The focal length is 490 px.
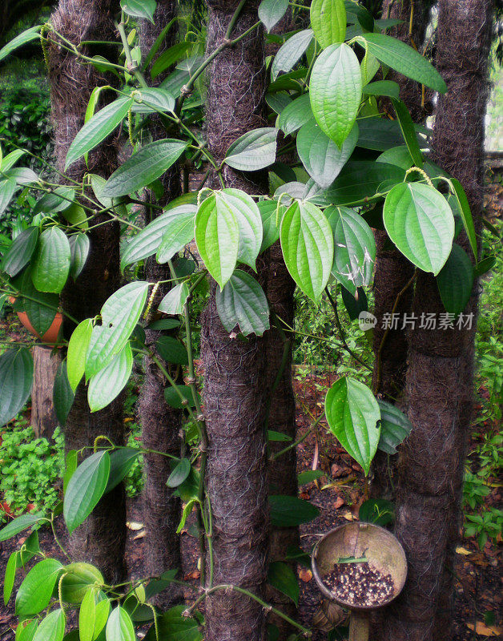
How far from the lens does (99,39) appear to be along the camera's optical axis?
0.87 meters

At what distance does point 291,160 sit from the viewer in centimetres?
111

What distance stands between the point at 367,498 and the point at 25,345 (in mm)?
827

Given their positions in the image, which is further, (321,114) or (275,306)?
(275,306)

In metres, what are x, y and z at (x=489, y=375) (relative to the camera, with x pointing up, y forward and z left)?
(-0.24, 2.13, -1.03)

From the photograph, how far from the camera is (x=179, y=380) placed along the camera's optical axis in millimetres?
1158

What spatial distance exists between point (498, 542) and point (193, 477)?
158 centimetres

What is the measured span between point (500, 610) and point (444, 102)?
1537 millimetres

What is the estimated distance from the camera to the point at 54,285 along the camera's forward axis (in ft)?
2.65

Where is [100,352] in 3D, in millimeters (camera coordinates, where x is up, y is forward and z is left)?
(-34, 539, 164)

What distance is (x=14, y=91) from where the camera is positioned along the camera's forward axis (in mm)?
4387

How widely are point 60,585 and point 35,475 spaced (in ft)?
5.25

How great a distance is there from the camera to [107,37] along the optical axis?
885 mm

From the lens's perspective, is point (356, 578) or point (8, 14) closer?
point (356, 578)

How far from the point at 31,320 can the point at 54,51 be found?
1.57 ft

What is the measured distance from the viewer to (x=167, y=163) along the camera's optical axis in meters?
0.63

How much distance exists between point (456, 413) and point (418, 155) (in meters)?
0.51

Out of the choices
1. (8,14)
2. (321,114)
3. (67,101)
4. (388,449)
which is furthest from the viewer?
(8,14)

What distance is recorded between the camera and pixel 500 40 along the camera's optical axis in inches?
64.5

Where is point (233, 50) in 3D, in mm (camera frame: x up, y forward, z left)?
(338, 618, 23)

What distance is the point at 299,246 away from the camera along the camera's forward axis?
51cm

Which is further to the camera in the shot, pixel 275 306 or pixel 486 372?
pixel 486 372

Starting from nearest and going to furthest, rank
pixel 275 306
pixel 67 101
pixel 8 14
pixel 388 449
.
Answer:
pixel 388 449
pixel 67 101
pixel 275 306
pixel 8 14
